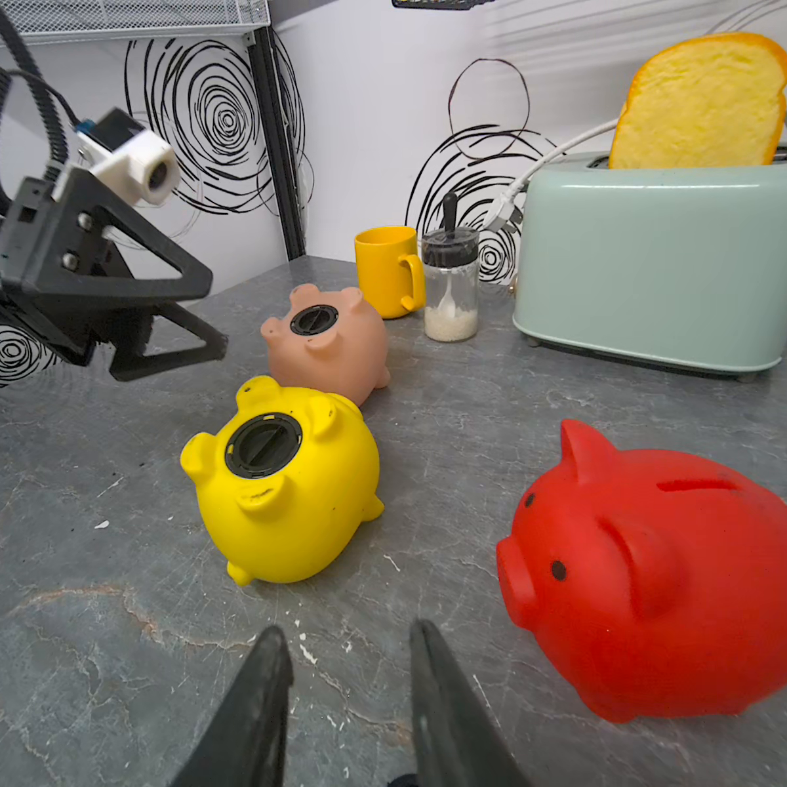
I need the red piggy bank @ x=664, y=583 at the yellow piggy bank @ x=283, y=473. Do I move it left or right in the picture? Left.
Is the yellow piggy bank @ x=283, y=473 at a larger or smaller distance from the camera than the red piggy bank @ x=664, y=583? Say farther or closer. Farther.
